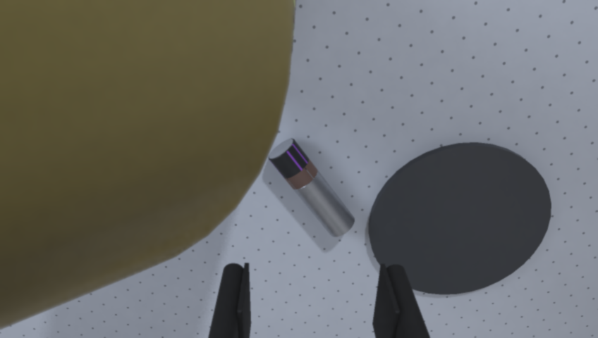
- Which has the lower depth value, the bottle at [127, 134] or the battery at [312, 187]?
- The bottle.
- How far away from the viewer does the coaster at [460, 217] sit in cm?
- 20 centimetres.
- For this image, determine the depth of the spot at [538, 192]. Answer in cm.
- 20 centimetres.
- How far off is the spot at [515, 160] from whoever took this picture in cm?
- 19 centimetres.
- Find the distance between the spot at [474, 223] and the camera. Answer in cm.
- 20 centimetres.
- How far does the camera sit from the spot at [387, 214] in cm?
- 20 centimetres.
